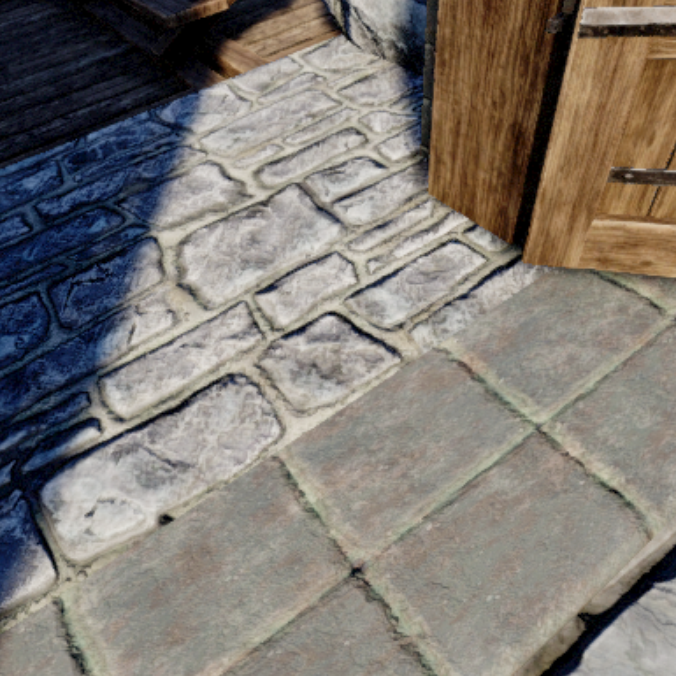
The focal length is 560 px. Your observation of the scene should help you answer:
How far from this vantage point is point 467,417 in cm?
140

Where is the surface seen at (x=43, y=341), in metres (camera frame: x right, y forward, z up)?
(-0.90, 1.65, -0.01)

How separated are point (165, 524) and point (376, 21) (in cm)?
240

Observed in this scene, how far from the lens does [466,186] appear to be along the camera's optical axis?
1.73m

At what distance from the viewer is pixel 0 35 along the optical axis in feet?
11.5

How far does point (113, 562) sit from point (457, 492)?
0.76m

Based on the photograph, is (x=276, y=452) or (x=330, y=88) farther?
(x=330, y=88)

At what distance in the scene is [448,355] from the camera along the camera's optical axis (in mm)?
1522

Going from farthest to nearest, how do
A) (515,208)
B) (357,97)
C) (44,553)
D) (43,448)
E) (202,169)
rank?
(357,97), (202,169), (515,208), (43,448), (44,553)

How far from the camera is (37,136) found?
8.37 feet

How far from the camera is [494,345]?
1.53 meters

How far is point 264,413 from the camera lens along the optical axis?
1448mm

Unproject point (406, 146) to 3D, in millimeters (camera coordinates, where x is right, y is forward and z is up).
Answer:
(265, 2187, 760)

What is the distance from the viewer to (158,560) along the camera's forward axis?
1218mm

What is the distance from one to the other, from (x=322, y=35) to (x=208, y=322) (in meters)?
2.19

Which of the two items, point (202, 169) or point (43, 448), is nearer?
point (43, 448)

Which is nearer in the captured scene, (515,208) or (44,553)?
(44,553)

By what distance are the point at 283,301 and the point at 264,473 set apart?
56 cm

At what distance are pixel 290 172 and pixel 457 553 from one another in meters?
1.48

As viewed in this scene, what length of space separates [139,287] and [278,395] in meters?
0.65

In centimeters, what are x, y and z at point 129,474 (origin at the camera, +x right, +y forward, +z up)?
(-51, 136, -33)

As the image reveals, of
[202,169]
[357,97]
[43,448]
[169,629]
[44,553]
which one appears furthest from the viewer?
[357,97]

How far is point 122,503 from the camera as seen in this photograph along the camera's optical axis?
1.31m
